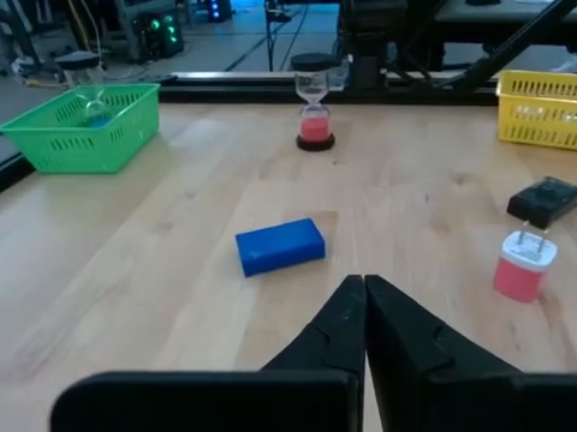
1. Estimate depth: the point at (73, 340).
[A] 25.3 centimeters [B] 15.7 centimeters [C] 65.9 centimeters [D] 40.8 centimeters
A
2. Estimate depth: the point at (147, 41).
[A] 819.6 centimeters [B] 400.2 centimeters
B
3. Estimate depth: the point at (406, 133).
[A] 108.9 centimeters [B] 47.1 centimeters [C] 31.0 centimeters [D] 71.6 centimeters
B
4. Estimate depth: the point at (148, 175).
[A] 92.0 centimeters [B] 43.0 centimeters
B
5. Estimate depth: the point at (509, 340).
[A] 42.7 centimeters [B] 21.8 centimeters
B
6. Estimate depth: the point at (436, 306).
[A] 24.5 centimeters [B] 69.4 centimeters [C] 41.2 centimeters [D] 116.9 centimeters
A
